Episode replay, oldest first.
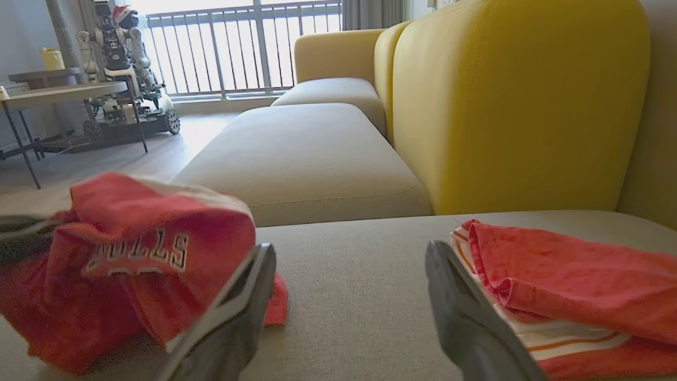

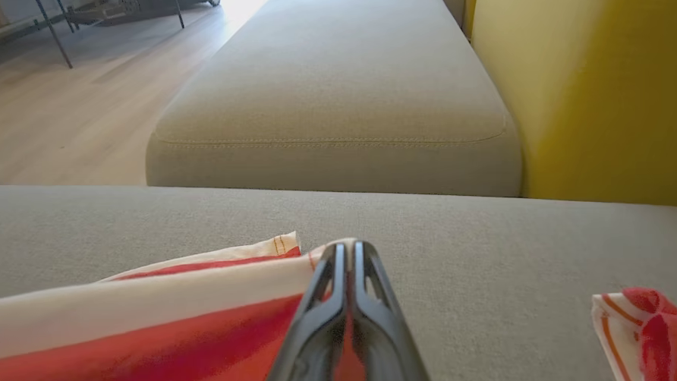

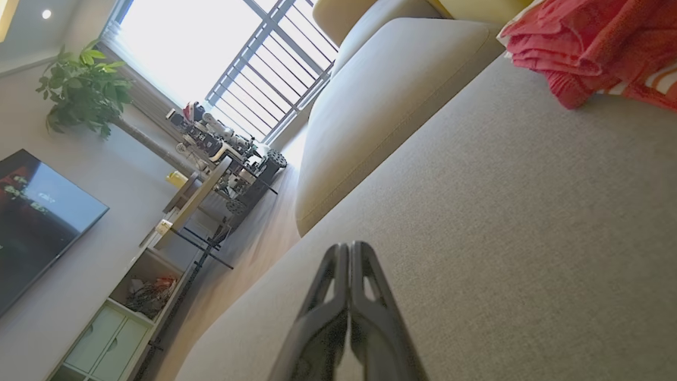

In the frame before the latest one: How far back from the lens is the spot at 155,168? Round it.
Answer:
22 inches
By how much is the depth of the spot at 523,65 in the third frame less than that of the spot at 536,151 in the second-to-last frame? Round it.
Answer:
9 inches
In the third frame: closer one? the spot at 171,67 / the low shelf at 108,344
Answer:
the low shelf at 108,344
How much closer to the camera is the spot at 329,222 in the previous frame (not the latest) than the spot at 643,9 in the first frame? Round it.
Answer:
10 inches
